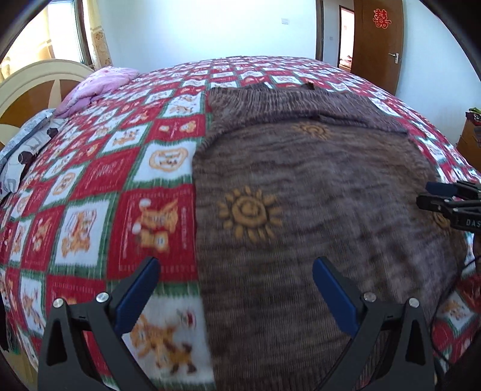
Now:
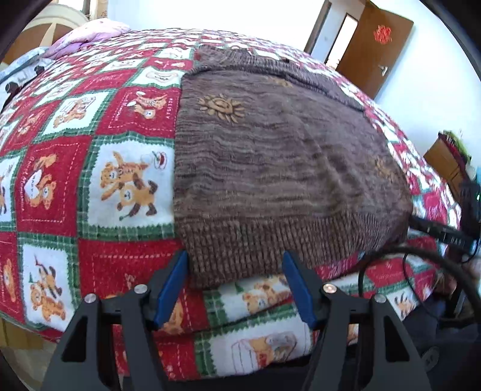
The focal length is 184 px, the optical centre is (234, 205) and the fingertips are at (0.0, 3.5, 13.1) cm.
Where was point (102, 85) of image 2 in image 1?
[102, 186]
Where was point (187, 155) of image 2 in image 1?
[218, 311]
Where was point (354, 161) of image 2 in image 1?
[414, 236]
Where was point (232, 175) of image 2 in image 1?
[274, 322]
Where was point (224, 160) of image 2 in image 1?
[263, 307]
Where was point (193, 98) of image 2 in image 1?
[211, 207]
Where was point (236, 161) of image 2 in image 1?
[278, 303]
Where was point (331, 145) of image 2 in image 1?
[390, 226]
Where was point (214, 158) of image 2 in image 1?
[251, 311]
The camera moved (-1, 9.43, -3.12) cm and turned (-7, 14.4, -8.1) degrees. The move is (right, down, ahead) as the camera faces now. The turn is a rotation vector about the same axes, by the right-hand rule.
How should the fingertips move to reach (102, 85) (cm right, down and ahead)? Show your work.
Match in image 1: (102, 186)
Lens distortion: too large to triangulate
Estimated depth ≈ 16.1 cm
Right of the camera ≈ -18.1 cm
Down from the camera ≈ -16.2 cm
Offset = (right, down, depth) - fingertips = (-18.1, -16.2, 16.1) - (0.0, 3.5, 13.1) = (-18.1, -19.7, 3.0) cm
Would closing now pinch that exact spot? no
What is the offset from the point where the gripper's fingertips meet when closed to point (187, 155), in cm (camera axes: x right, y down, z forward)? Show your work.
Match in image 1: (218, 311)
Lens distortion: too large to triangulate
Estimated depth ≈ 14.1 cm
Right of the camera ≈ -3.8 cm
Down from the camera ≈ -4.0 cm
Offset = (right, down, depth) - fingertips = (-3.8, -4.0, 14.1) - (0.0, 3.5, 13.1) = (-3.8, -7.5, 1.0) cm
Would closing now pinch that exact spot? no
